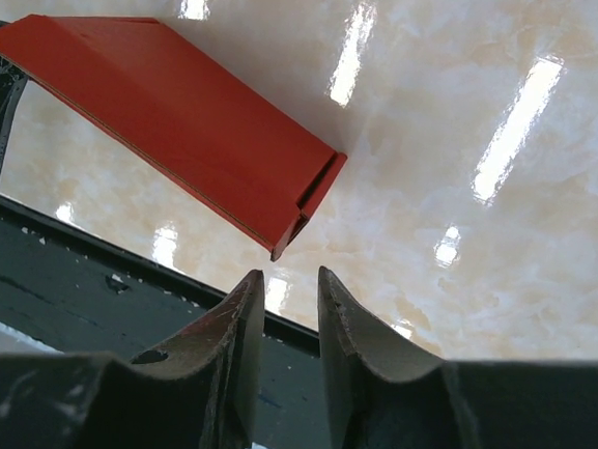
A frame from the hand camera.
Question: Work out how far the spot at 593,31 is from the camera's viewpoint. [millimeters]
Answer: 170 mm

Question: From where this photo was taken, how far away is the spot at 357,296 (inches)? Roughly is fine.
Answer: 10 in

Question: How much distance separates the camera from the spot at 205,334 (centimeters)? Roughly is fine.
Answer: 9 cm

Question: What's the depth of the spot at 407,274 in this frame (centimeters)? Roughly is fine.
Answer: 24 cm

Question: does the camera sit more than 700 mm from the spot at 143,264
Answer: no

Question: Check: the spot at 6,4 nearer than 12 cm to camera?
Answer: no

